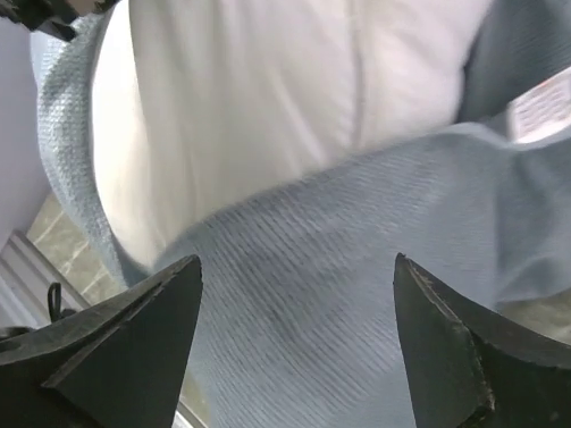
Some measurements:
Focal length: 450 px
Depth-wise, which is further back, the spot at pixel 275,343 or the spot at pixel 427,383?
The spot at pixel 275,343
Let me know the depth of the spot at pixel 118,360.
0.089 m
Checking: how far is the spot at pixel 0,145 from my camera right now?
0.639 m
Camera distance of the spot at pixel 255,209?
0.165 m
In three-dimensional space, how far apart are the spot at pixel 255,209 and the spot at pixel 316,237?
0.025 m
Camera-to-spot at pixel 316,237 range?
0.168 m
